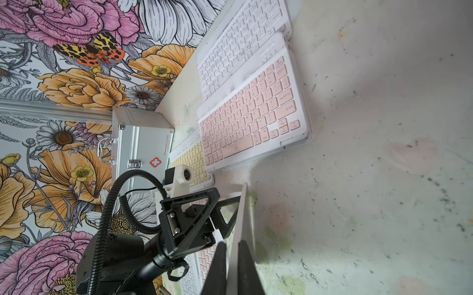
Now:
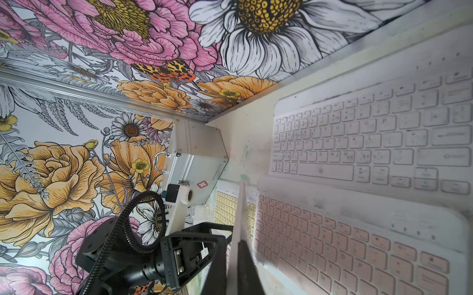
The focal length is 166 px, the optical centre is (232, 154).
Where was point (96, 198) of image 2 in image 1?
[28, 219]
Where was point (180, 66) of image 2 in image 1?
[107, 40]
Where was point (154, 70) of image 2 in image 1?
[80, 51]
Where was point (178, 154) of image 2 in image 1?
[122, 127]
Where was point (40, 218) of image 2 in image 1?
out of view
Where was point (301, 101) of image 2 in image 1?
[210, 43]
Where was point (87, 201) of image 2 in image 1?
[14, 225]
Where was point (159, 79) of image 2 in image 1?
[88, 63]
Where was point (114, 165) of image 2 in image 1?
[47, 178]
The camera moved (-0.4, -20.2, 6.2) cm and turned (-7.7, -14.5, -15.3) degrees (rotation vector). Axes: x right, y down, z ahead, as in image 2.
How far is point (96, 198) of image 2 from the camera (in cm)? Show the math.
Same point in image 1: (28, 219)
Lens distortion: small
Without the rotation = (28, 219) rotated by (7.7, 14.5, 15.3) degrees = (108, 146)
Shift in y = 146 - 198 = -52 px
Pixels from centre = 146 - 154 = -8 px
Depth = (focal length × move down - pixels from centre × move ahead) / shift = (166 × (-20.2) - (-8) × 6.2) / (-52) = (-3353.2 - (-49.6)) / (-52) = -3303.6 / (-52) = 63.5 cm
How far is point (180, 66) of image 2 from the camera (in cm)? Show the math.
Same point in image 1: (107, 40)
Lens distortion: small, but non-square pixels can throw off triangulation
Depth ≈ 36.5 cm
